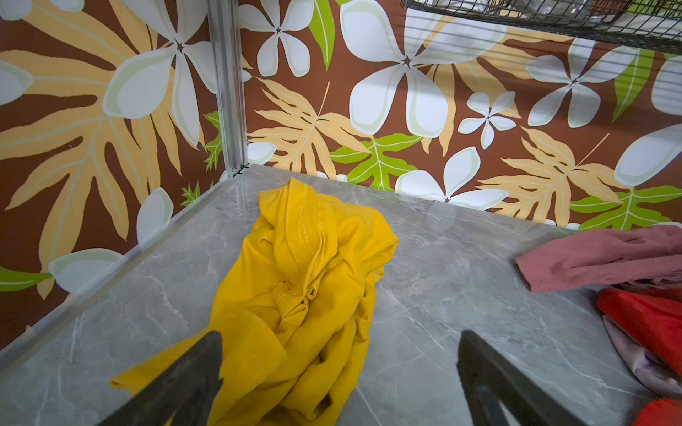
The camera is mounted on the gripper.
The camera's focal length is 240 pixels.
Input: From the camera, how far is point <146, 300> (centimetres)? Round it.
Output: 24cm
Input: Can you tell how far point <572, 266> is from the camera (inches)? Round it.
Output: 13in
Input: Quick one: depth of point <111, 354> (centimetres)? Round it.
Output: 20cm
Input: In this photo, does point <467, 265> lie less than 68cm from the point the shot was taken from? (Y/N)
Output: Y
